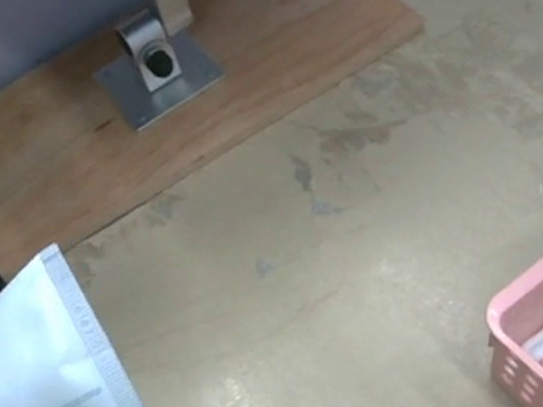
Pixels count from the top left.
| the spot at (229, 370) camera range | 0.514 metres |
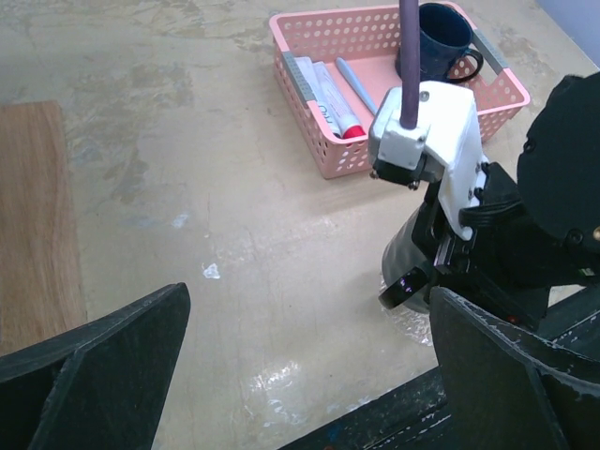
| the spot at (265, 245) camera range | 0.448 metres |
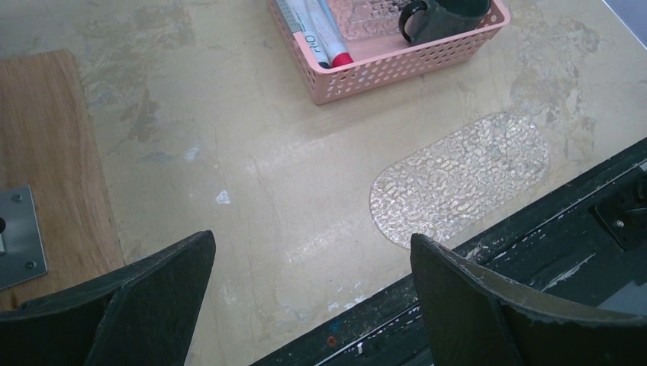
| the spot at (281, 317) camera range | 0.359 metres |
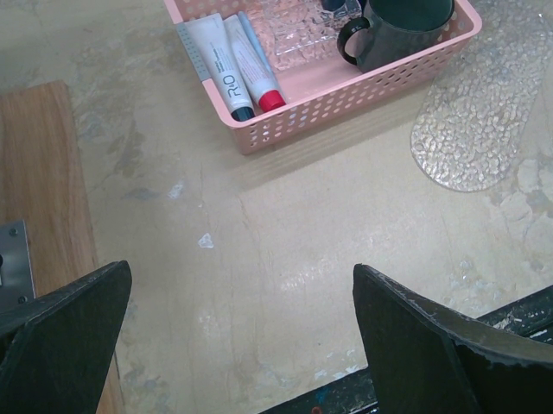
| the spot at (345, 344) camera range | 0.379 metres |
